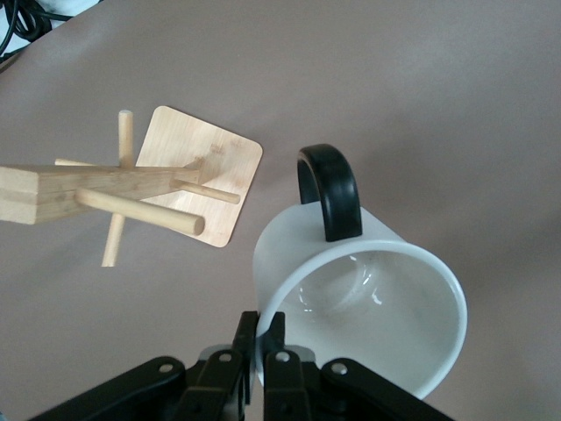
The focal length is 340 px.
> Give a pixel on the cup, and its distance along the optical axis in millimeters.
[368, 316], 212 mm
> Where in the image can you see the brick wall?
I'd need a view that shows the brick wall, and this one doesn't.
